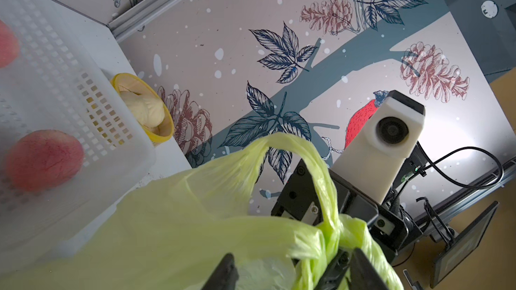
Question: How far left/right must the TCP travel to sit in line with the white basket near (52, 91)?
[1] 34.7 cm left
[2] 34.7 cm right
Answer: [1] 34.7 cm left

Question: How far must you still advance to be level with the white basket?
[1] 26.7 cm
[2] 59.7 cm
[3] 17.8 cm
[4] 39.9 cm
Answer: [1] 26.7 cm

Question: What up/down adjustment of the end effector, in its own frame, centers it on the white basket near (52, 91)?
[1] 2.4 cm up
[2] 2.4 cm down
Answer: [2] 2.4 cm down

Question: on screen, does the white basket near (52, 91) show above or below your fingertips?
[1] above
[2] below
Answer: [1] above

